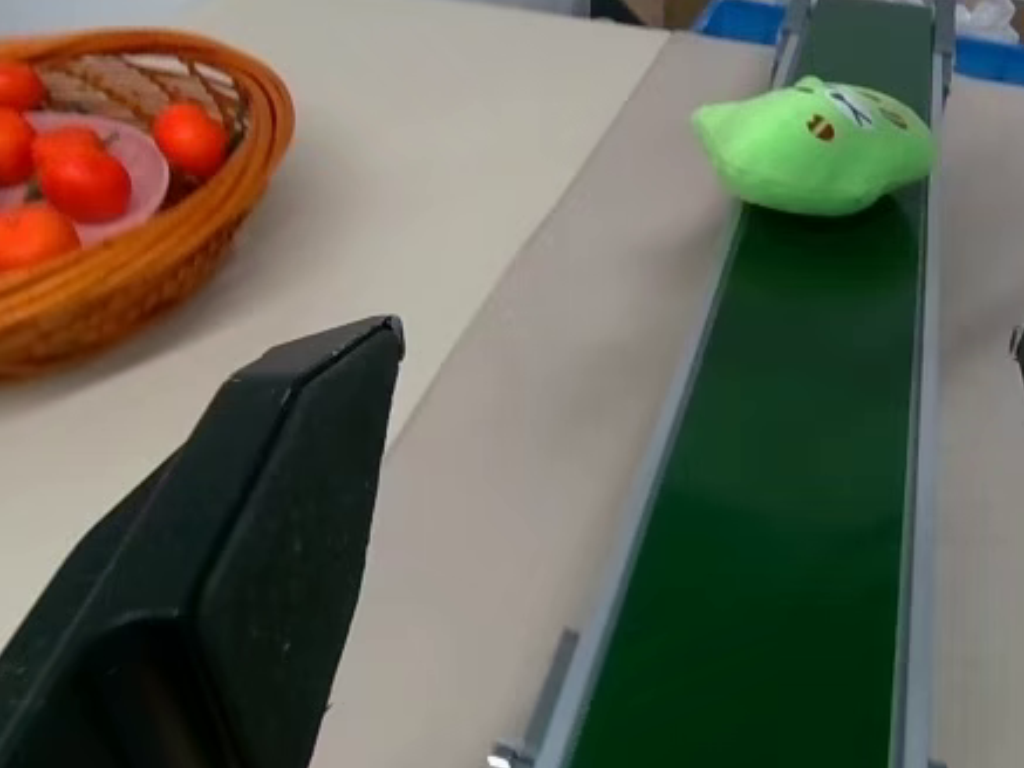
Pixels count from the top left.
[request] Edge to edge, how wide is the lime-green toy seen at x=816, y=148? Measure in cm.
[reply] 6.2 cm wide.
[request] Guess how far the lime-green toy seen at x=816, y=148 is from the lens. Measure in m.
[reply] 0.374 m or so.
